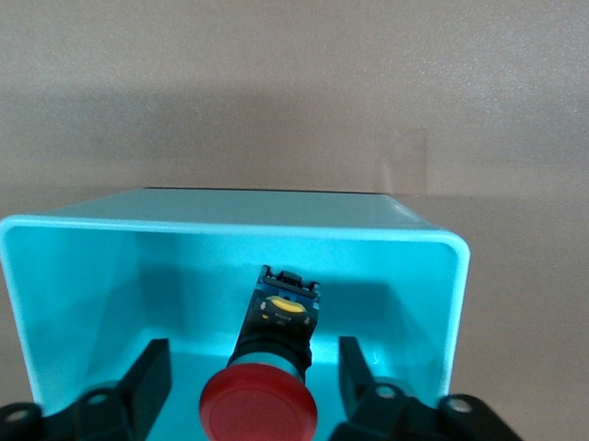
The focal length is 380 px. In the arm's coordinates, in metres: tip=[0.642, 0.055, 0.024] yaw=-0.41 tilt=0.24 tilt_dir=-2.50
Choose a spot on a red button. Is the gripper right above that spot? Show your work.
Red button: at (258, 408)
Spot straight below the gripper: (267, 310)
Error right in the image ≈ 0.010 m (as if seen from straight overhead; perspective puts the point's pixel left of the landing spot)
Error up in the image ≈ 0.015 m (as if seen from straight overhead; perspective puts the point's pixel below the landing spot)
Image right, in the arm's axes = (cos(yaw), sin(yaw)) = (cos(-0.41), sin(-0.41)) = (0.917, -0.399)
Image up, in the arm's axes = (-sin(yaw), cos(yaw)) = (0.399, 0.917)
Move = error right × image right + error up × image up = 0.010 × (0.917, -0.399) + 0.015 × (0.399, 0.917) = (0.015, 0.010) m
Goal = tip + move = (0.642, 0.055) + (0.015, 0.010) = (0.657, 0.065) m
Distance to move = √(0.015² + 0.010²) = 0.018 m
Lined up (within 0.02 m)? 0.018 < 0.02, so yes
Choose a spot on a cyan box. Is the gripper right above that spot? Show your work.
Cyan box: at (228, 224)
Spot straight below the gripper: (267, 310)
Error right in the image ≈ 0.000 m
Error up in the image ≈ 0.070 m
Image right, in the arm's axes = (cos(yaw), sin(yaw)) = (cos(-0.41), sin(-0.41)) = (0.917, -0.399)
Image up, in the arm's axes = (-sin(yaw), cos(yaw)) = (0.399, 0.917)
Move = error right × image right + error up × image up = 0.000 × (0.917, -0.399) + 0.070 × (0.399, 0.917) = (0.028, 0.064) m
Goal = tip + move = (0.642, 0.055) + (0.028, 0.064) = (0.670, 0.119) m
Distance to move = √(0.028² + 0.064²) = 0.070 m
Lined up (within 0.02 m)? 0.070 ≥ 0.02, so no
